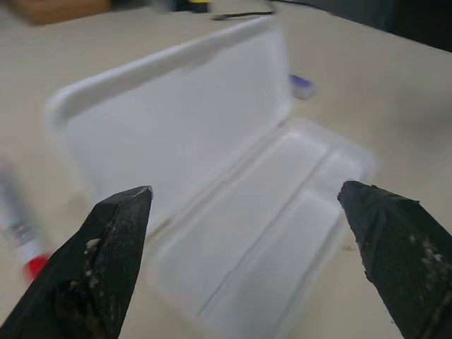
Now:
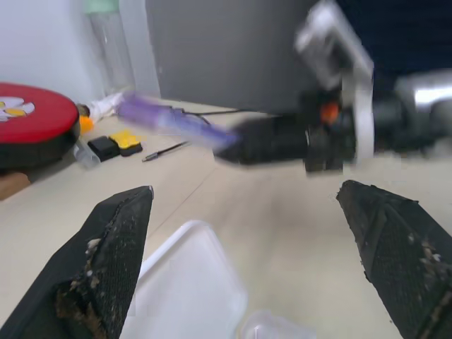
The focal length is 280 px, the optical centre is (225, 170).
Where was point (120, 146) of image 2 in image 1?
[193, 0]
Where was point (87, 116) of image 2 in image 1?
out of view
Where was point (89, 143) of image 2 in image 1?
out of view
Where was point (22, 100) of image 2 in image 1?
out of view
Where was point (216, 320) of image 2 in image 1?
[279, 121]
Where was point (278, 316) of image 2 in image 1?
[328, 131]
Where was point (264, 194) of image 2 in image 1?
[324, 64]
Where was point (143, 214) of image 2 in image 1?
on the gripper
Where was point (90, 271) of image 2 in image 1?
on the gripper
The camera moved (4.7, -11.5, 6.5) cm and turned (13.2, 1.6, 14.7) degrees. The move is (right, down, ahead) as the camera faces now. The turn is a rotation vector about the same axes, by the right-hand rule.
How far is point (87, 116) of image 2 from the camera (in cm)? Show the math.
Same point in image 1: out of view, so can't triangulate
Estimated depth ≈ 60.2 cm
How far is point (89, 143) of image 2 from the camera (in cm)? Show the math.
Same point in image 1: out of view, so can't triangulate
Estimated depth ≈ 47.9 cm
